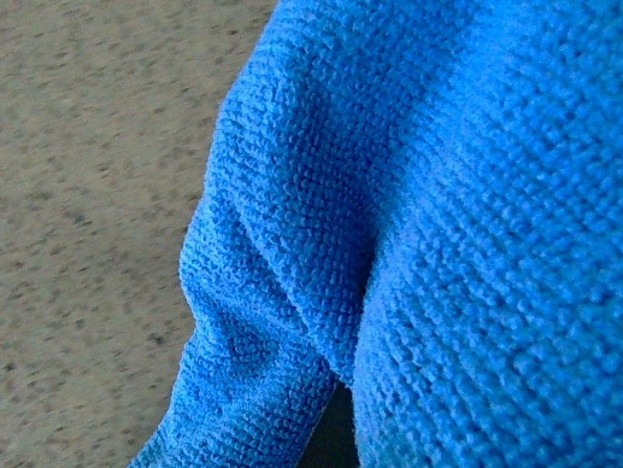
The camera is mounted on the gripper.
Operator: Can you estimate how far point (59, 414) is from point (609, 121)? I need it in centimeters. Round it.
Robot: ~16 cm
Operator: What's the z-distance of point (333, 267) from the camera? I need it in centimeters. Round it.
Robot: About 8 cm from the camera.
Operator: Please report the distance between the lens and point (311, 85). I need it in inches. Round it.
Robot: Close to 3 in.
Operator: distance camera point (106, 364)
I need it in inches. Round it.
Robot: About 6 in.
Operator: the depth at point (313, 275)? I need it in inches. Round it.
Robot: It's 3 in away.
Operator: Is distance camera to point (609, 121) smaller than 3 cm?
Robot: no
